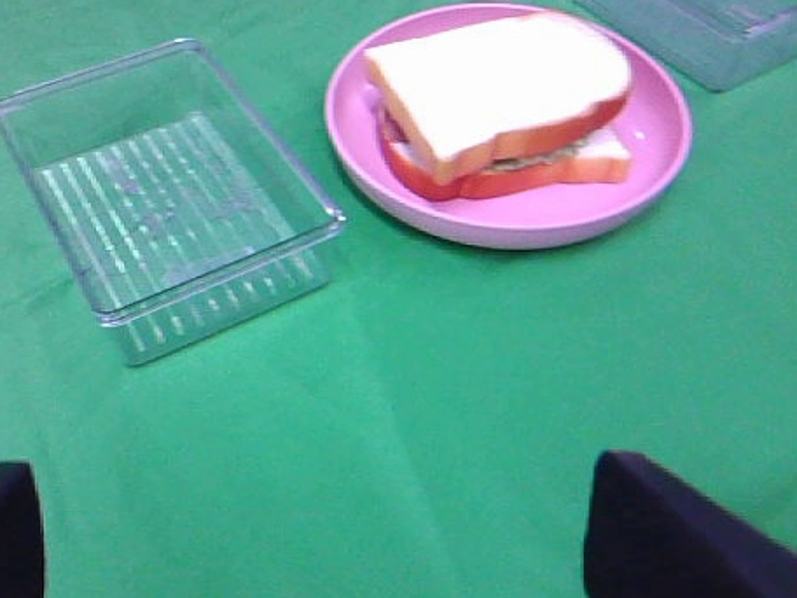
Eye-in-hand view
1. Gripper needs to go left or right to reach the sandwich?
right
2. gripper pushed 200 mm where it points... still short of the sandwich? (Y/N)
Y
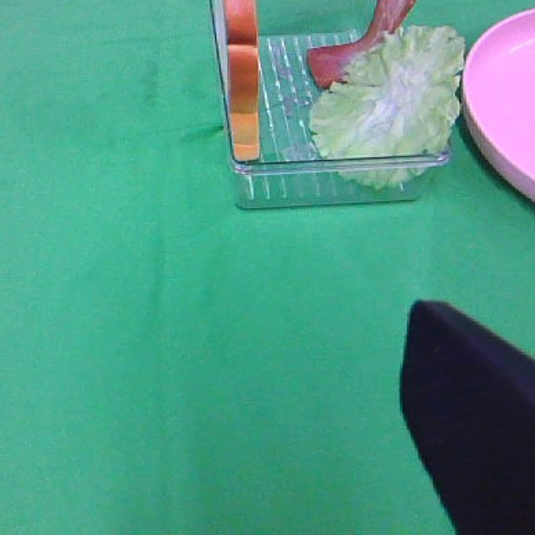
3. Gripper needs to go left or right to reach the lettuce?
right
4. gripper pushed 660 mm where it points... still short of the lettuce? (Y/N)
N
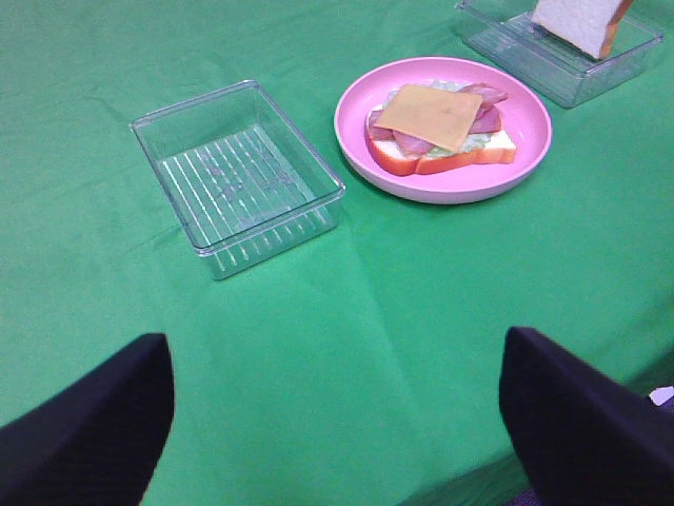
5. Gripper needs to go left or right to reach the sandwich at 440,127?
right
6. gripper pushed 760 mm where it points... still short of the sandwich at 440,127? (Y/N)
N
